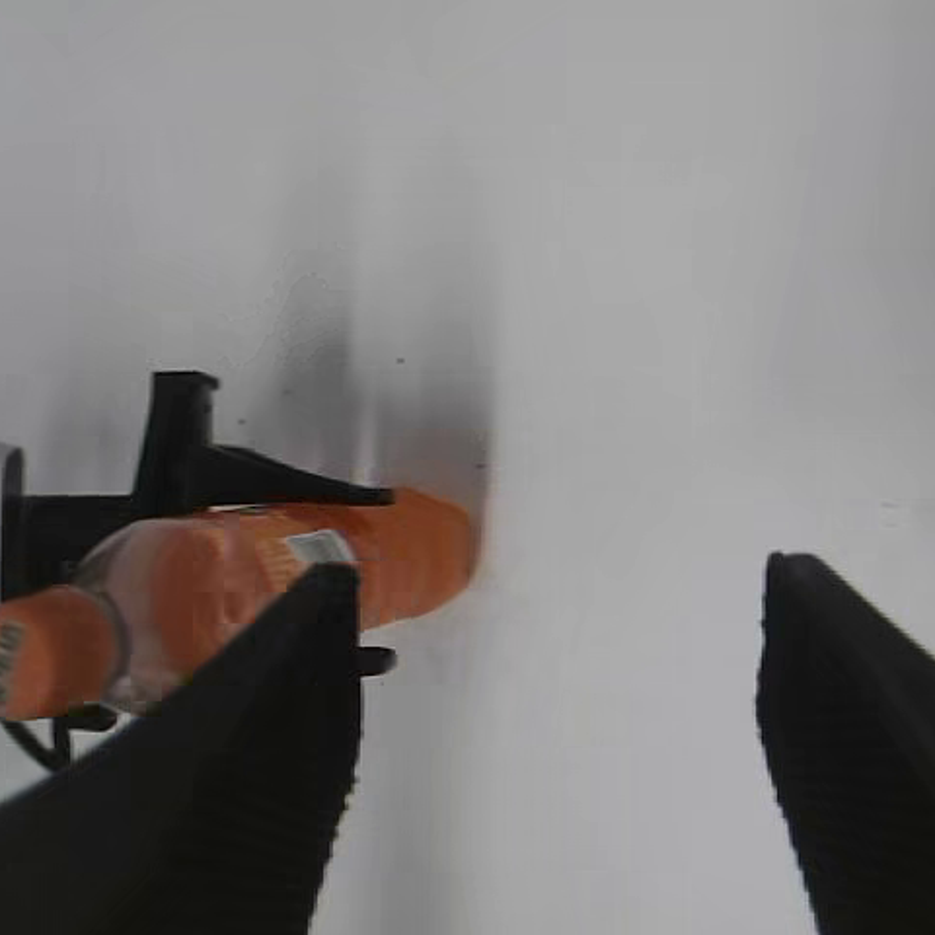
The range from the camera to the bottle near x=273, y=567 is 29.2 centimeters.
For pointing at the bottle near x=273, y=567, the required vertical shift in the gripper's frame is down.
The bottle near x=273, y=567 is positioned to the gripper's left.
